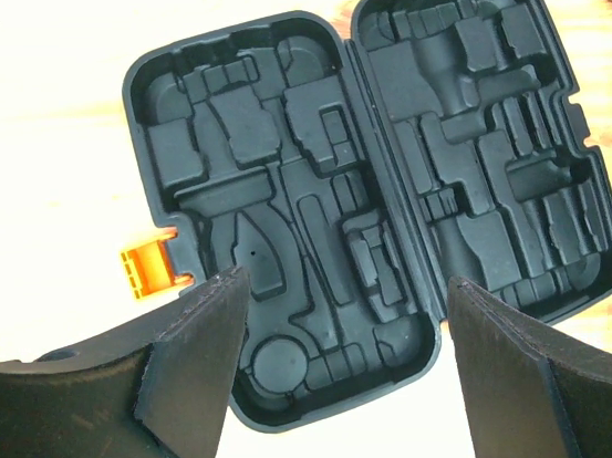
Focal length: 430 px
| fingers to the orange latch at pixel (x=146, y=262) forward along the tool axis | 3.2in |
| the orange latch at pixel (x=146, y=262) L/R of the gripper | left |
